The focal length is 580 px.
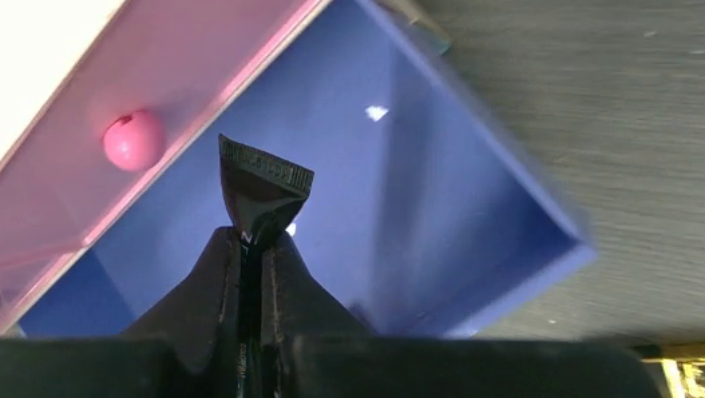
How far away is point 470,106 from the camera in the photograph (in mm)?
183

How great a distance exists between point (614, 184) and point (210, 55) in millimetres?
227

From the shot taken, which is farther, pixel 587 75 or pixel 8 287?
pixel 587 75

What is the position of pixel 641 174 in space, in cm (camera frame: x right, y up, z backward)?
(13.9, 1.3, -30.6)

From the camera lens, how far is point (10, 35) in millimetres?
130

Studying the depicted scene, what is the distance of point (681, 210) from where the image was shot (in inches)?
11.91

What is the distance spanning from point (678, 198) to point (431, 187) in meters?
0.130

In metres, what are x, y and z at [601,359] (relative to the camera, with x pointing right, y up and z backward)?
(0.014, -0.009, -0.037)

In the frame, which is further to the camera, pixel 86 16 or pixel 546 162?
pixel 546 162

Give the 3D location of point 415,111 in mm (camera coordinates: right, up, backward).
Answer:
(26, 38, -252)

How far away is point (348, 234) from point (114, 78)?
149 millimetres

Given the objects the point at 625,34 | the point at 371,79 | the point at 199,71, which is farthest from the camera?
the point at 625,34

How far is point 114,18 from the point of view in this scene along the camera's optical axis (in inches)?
4.76

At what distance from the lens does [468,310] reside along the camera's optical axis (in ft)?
0.662

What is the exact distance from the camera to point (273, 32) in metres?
0.182

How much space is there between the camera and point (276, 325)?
3.32 inches

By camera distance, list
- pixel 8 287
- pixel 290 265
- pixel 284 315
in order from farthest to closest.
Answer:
pixel 8 287 > pixel 290 265 > pixel 284 315

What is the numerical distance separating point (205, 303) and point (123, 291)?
0.259 m

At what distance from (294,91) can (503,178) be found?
0.326 ft

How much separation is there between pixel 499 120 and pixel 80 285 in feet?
0.811

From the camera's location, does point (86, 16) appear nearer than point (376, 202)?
Yes

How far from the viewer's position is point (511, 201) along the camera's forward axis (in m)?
0.245

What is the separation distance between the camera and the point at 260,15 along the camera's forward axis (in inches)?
6.57
